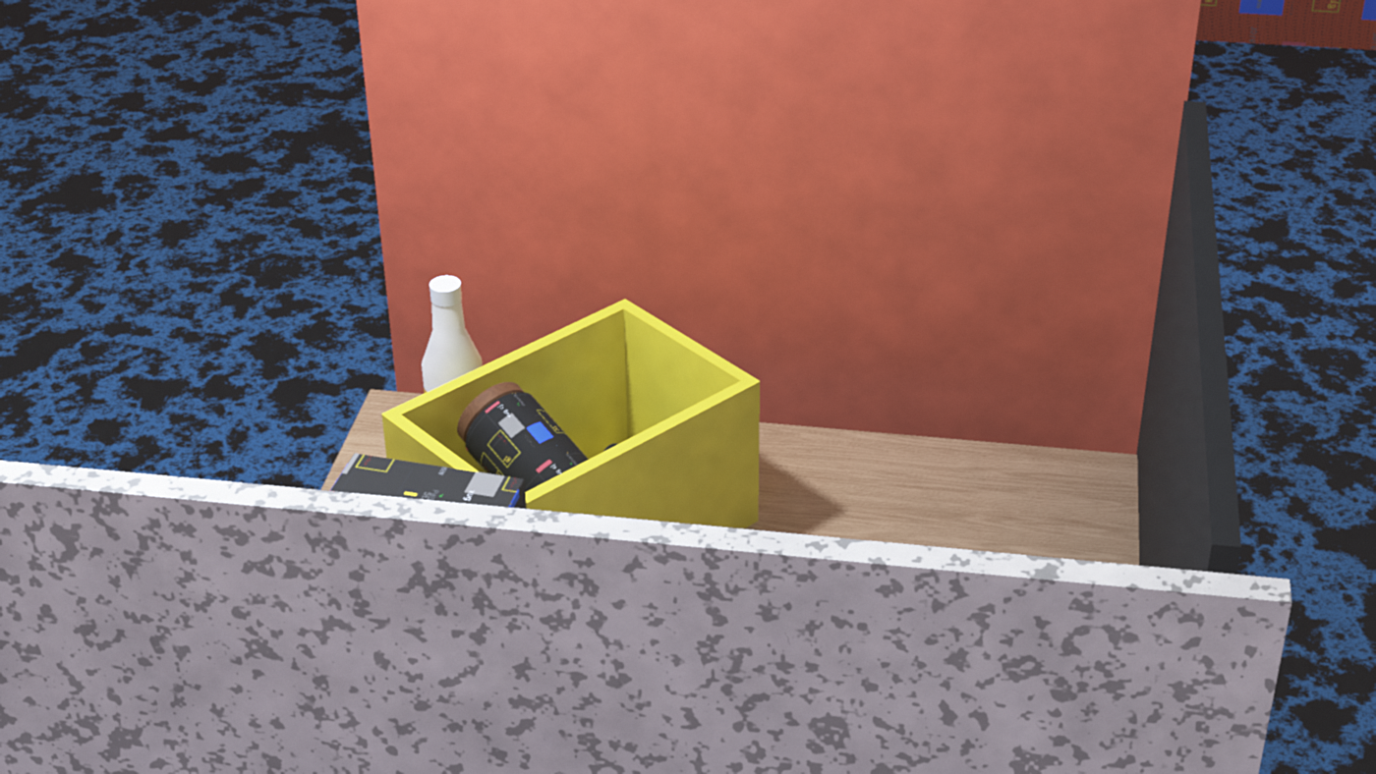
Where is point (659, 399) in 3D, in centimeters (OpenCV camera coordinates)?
(-2.9, 1.2, 220.0)

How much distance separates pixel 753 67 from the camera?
2.21 m

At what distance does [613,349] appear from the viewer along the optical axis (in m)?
2.20

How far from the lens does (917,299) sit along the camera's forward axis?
2.34 meters

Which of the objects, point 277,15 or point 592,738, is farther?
point 277,15

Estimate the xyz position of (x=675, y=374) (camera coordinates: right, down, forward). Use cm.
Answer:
(-1.2, -1.2, 215.9)

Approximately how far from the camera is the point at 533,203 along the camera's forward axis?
7.694ft

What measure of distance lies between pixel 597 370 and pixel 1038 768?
99.0cm

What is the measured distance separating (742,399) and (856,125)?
346 mm

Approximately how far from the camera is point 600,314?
2.17 metres

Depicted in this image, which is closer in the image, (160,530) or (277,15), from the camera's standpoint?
(160,530)

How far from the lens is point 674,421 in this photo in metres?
2.02

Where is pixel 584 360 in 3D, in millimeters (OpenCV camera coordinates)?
(-104, -26, 2178)

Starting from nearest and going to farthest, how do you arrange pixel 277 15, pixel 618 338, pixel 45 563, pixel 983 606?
pixel 983 606 → pixel 45 563 → pixel 618 338 → pixel 277 15

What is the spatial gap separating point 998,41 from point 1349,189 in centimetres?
234.1

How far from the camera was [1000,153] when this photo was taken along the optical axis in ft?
7.29

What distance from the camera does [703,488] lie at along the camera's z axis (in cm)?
208.7

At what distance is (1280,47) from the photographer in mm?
4794

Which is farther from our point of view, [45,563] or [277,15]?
[277,15]

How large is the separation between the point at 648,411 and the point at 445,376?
21.9 centimetres

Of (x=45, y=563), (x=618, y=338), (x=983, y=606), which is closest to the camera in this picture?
(x=983, y=606)

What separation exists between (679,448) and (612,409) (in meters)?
0.22

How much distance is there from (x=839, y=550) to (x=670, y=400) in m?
0.96
